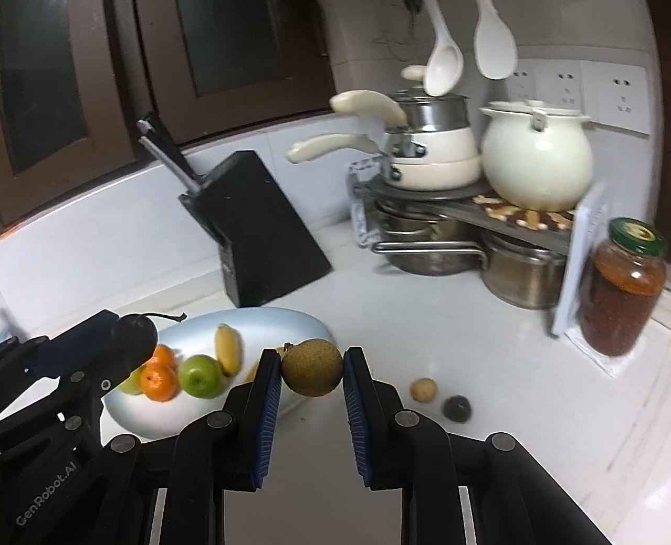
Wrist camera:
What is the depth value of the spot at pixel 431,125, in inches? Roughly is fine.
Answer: 16 inches
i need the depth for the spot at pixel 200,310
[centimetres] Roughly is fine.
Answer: 52 centimetres
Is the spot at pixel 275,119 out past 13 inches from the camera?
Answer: Yep
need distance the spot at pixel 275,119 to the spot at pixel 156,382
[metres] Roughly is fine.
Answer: 0.50 metres
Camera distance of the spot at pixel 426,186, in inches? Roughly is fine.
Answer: 17 inches
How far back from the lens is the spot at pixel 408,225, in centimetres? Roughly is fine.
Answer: 47 centimetres
